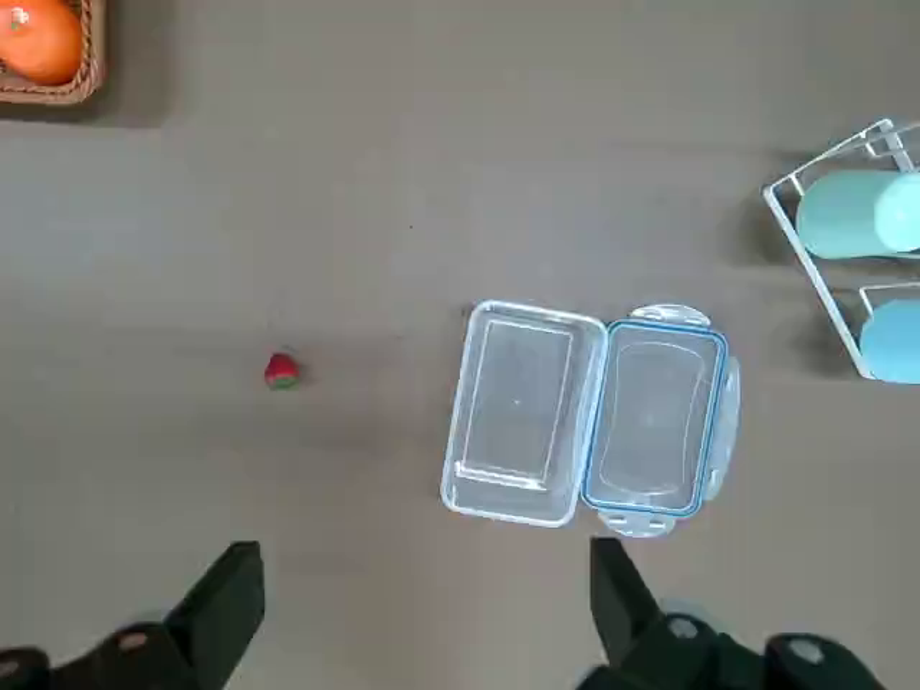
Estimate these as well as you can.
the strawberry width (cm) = 4
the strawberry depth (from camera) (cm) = 56
